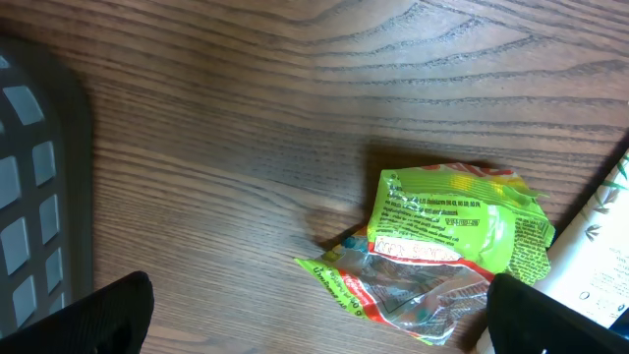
- length the green packet at [457, 210] please
- About 99 millimeters
- 34 millimeters wide hole, the green packet at [457, 210] pass or not
- No
- Compute the depth of the green packet at [457, 210] in camera coordinates.
- About 161 millimeters
